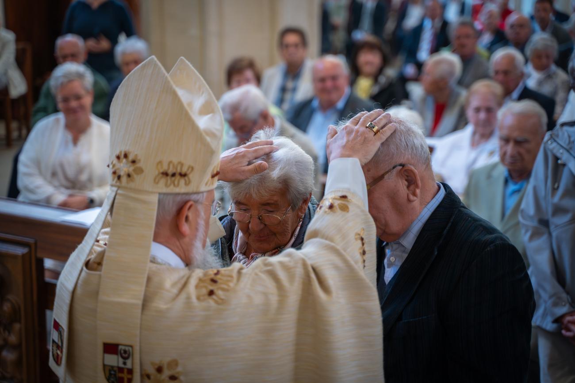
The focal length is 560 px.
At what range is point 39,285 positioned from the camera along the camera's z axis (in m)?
2.87

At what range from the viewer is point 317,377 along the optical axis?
1.46 meters

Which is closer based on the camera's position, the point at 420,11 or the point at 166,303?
the point at 166,303

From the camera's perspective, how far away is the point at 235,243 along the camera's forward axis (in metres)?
2.34

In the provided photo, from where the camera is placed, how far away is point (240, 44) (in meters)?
8.86

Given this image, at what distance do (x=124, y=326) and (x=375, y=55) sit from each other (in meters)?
6.06

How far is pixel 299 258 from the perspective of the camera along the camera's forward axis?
1459mm

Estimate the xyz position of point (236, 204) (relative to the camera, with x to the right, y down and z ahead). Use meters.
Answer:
(-0.20, 0.05, 2.18)

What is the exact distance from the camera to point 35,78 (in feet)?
33.9

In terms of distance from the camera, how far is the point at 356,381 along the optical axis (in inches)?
57.7

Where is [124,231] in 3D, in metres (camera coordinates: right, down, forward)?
(-0.41, 0.10, 1.40)

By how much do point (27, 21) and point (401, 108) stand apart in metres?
8.37

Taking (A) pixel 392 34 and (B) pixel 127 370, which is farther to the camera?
(A) pixel 392 34

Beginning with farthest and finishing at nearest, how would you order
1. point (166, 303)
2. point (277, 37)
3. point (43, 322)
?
1. point (277, 37)
2. point (43, 322)
3. point (166, 303)

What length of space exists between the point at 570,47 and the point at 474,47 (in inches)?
49.6

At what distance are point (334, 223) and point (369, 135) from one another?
12.7 inches

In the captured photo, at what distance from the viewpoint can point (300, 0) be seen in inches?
338

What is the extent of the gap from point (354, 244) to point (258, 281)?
29 centimetres

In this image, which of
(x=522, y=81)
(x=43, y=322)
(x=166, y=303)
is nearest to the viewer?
(x=166, y=303)

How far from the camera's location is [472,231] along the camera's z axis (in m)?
1.77

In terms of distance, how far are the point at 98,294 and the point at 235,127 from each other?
3019mm

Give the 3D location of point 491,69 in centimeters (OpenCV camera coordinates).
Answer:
(196, -117, 536)

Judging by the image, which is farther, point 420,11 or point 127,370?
point 420,11
